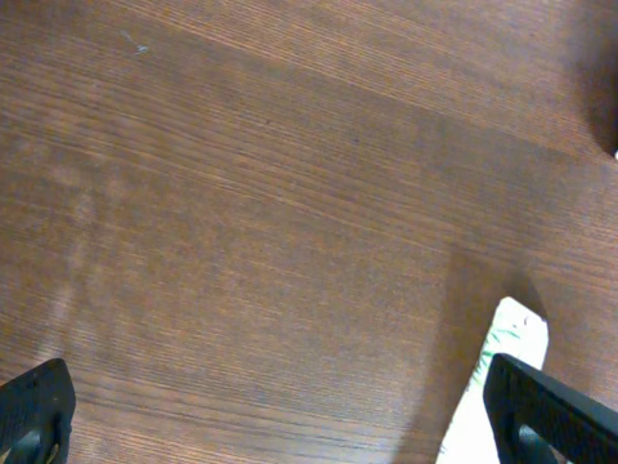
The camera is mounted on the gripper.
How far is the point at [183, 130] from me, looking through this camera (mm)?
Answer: Roughly 295 mm.
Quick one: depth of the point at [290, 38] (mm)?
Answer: Its depth is about 314 mm.
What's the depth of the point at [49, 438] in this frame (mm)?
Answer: 83 mm, roughly.
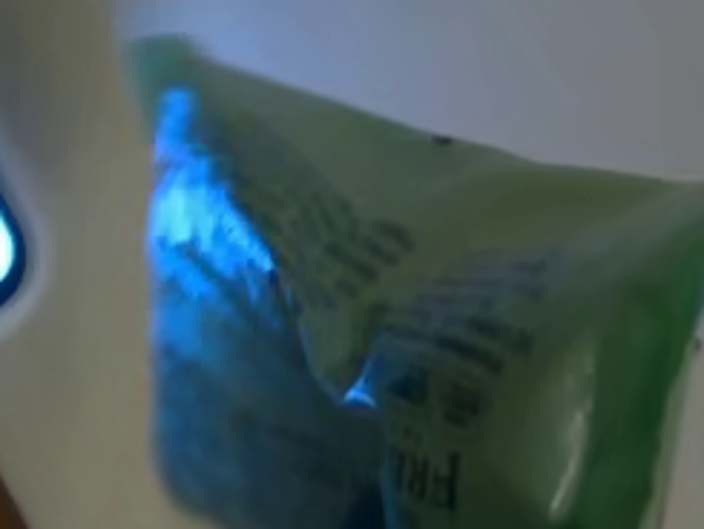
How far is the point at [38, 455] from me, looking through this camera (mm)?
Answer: Roughly 339 mm.
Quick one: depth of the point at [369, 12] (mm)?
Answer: Its depth is about 237 mm.
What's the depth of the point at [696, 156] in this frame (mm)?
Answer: 224 mm, roughly.
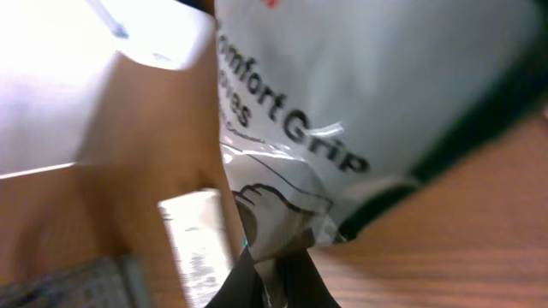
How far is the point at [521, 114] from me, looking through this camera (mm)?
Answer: Roughly 134 mm.
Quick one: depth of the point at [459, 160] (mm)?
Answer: Its depth is about 155 mm.
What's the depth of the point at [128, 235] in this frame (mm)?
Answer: 594 mm, roughly.
